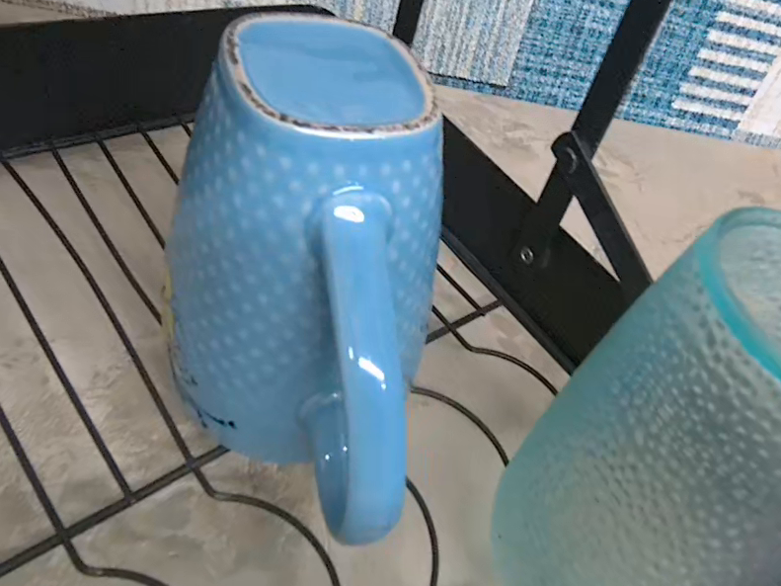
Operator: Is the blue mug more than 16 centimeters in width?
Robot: No
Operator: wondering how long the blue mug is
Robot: 12.0 centimeters
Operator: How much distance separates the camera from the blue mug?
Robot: 15.4 centimeters
